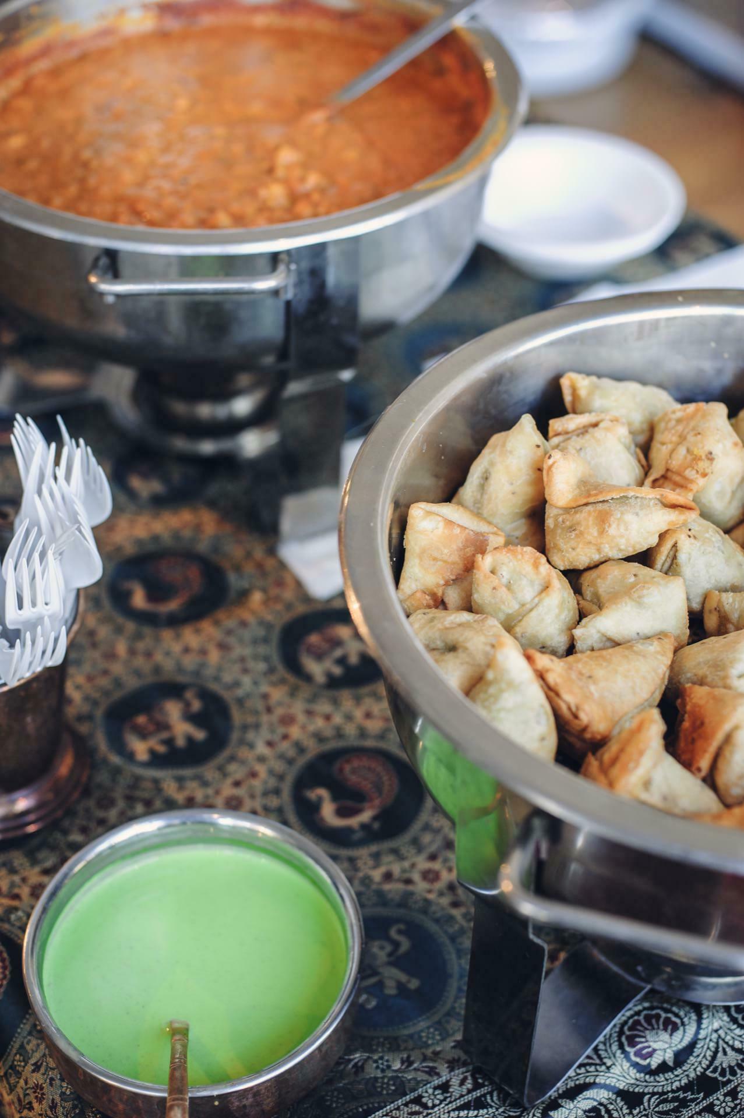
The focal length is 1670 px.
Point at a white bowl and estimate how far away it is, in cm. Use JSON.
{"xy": [577, 202], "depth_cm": 123.2}
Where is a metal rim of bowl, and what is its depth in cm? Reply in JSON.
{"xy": [160, 828], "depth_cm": 76.4}
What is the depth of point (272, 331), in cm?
87.7
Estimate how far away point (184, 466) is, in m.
1.06
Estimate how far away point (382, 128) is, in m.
1.00
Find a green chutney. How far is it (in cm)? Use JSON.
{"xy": [194, 962], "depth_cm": 73.8}
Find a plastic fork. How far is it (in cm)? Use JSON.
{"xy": [84, 477], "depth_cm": 76.9}
